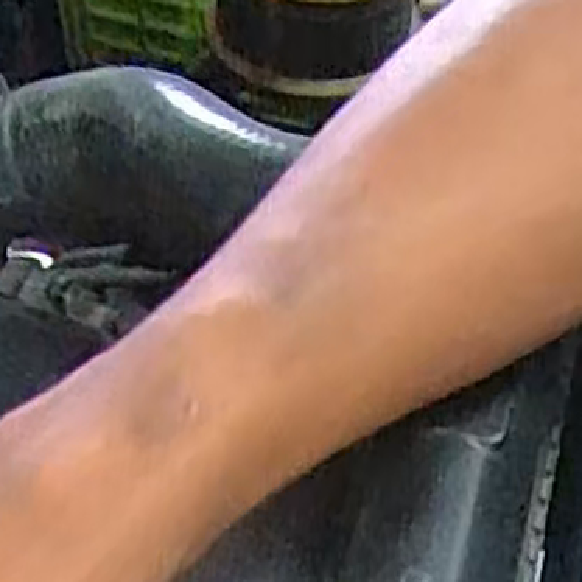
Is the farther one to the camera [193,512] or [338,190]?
[338,190]

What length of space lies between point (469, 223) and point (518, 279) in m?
0.018

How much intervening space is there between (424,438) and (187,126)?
5.41 inches

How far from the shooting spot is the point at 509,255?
26.1 centimetres

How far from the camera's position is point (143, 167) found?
0.387 meters

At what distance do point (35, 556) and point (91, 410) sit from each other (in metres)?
0.031

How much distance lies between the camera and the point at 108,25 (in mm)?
649

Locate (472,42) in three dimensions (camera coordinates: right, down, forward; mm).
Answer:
(43, -58, 273)

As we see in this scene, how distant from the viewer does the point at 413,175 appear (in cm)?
26.4

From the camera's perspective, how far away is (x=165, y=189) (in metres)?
0.391

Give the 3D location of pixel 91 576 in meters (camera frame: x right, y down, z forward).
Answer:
(-0.039, 0.057, 0.235)

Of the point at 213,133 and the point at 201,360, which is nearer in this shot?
the point at 201,360

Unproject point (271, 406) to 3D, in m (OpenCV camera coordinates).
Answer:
(-0.004, 0.024, 0.245)

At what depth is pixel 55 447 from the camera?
0.244 meters

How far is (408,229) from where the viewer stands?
0.260 m

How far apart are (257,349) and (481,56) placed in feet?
0.287

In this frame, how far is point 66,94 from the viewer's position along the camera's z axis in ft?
1.323

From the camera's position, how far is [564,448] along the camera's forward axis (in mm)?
328

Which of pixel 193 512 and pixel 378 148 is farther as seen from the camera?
pixel 378 148

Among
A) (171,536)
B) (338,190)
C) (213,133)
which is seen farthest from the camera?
(213,133)

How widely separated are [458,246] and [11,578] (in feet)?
0.379

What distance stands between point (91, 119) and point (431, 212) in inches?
6.57

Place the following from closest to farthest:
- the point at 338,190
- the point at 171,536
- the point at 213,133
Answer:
the point at 171,536, the point at 338,190, the point at 213,133
